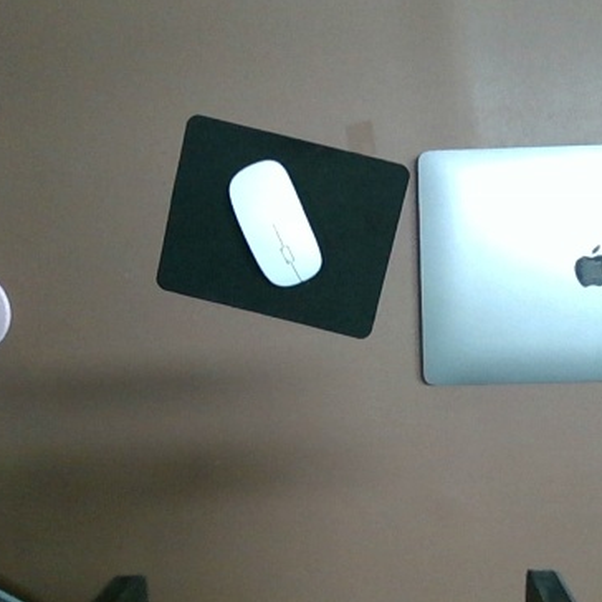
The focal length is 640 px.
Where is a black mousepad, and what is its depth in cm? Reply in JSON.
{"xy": [351, 192], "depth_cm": 57.9}
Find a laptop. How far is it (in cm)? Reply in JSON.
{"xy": [579, 263], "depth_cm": 57.3}
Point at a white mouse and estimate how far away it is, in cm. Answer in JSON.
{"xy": [270, 214], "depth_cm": 56.3}
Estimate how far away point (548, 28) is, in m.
0.553
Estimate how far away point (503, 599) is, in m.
0.628
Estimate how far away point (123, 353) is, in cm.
61.0
